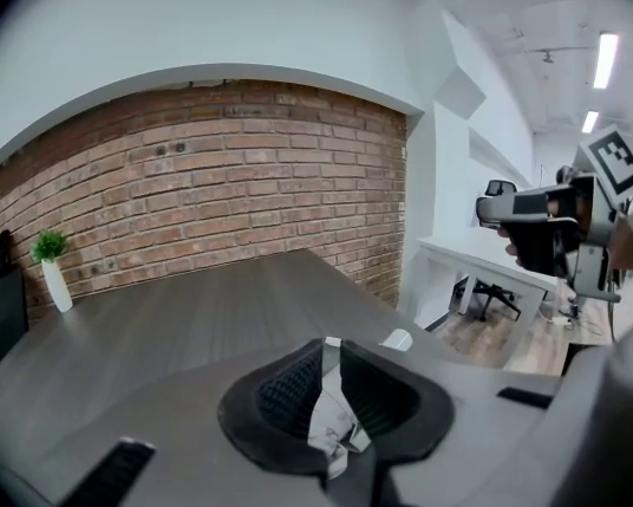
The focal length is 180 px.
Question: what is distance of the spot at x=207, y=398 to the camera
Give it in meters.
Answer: Approx. 0.18 meters.

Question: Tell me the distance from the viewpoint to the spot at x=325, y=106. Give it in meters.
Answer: Approx. 0.64 meters.

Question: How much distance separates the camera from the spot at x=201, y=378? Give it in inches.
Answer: Approx. 9 inches.

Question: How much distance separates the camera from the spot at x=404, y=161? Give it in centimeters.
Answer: Approx. 88 centimeters.

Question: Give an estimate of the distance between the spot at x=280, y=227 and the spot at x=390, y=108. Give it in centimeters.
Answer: Approx. 80 centimeters.

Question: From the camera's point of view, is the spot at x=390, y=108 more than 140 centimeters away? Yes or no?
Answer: No.

